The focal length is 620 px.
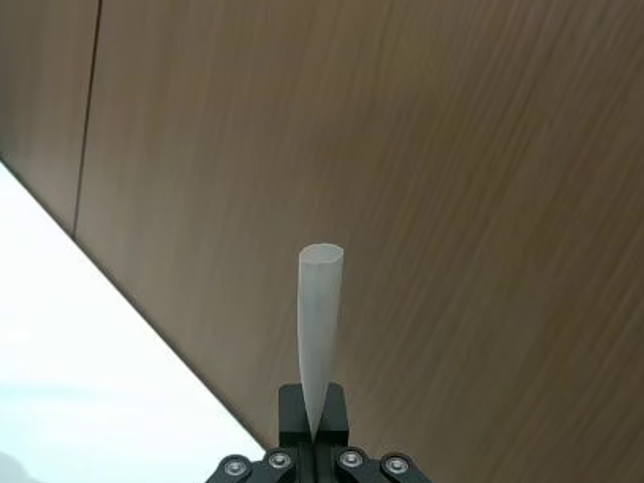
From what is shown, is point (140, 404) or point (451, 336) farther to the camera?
point (140, 404)

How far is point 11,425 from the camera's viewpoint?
1.499ft

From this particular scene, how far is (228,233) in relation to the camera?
504 millimetres

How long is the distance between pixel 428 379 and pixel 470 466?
58 mm

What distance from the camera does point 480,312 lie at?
0.363 m

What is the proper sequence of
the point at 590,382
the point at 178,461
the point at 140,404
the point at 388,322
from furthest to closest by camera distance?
the point at 140,404 → the point at 178,461 → the point at 388,322 → the point at 590,382

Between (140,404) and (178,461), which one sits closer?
(178,461)

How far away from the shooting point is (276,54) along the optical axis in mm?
433

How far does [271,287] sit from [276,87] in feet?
0.491

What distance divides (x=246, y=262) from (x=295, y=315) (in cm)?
6.2

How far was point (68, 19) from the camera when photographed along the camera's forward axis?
2.026 ft

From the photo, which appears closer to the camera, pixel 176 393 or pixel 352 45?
pixel 352 45

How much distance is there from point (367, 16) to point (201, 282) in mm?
270

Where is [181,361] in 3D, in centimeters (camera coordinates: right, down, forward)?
(-13.3, 11.3, 57.3)

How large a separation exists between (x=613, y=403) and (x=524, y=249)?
3.45 inches

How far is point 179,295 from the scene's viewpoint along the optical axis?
569 millimetres

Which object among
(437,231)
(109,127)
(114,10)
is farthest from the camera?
(109,127)

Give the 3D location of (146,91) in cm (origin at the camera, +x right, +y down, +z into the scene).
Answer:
(-15.7, -13.4, 54.6)

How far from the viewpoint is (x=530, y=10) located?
31.4 cm

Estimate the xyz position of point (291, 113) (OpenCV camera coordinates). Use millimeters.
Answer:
(-21, -89, 433)

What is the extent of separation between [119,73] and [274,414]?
341 mm

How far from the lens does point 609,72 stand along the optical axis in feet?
0.971

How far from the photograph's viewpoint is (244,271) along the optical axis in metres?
0.498
